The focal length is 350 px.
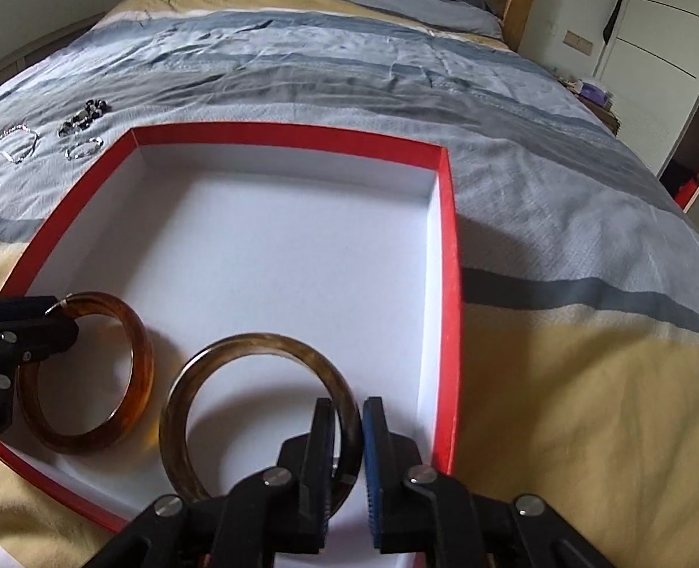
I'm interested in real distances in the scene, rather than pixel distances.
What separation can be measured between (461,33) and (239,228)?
134.2 cm

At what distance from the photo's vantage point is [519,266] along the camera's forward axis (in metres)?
0.19

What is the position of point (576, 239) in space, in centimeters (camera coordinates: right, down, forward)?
(16.3, -3.6, 21.6)

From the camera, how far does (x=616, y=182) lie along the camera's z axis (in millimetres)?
323

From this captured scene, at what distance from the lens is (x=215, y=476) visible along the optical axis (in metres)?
0.11

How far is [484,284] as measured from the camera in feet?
0.58

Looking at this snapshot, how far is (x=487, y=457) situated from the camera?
4.66 inches

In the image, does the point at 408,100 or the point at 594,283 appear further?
the point at 408,100

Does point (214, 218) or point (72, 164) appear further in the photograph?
point (72, 164)

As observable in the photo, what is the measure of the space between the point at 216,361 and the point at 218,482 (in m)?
0.05

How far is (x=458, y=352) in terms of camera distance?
109 mm

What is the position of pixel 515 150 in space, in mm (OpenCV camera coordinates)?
(157, -130, 294)

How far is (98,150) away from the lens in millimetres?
242

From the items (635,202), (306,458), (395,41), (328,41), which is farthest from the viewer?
(395,41)

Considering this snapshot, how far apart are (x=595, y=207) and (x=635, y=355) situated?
162 millimetres

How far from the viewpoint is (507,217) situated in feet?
0.72

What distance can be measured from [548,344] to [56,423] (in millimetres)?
236
